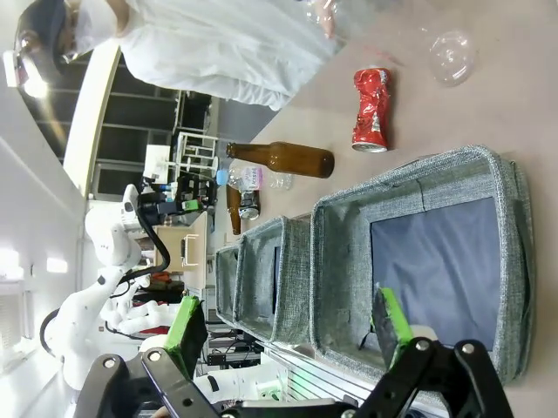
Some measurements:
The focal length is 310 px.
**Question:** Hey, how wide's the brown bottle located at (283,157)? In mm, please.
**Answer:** Best guess: 51 millimeters.

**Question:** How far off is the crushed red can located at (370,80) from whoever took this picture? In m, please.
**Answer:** 0.414 meters, roughly.

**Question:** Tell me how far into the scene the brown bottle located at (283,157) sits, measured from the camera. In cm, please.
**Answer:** Approximately 51.9 centimeters.

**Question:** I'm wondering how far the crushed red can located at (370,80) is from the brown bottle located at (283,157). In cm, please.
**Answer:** Looks like 19.0 centimeters.

